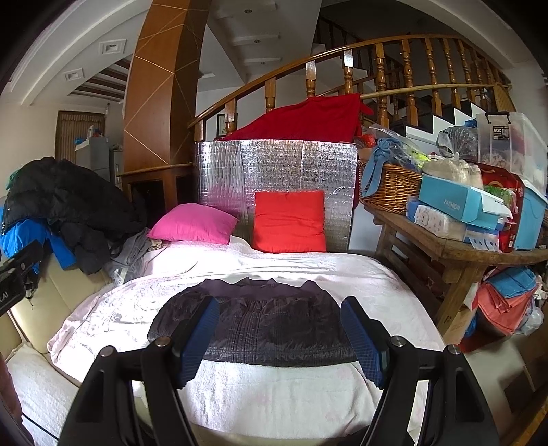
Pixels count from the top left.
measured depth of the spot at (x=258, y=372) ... 16.1 inches
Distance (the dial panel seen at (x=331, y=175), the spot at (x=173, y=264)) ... Dial panel not visible
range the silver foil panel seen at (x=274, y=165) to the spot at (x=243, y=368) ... 42.5 inches
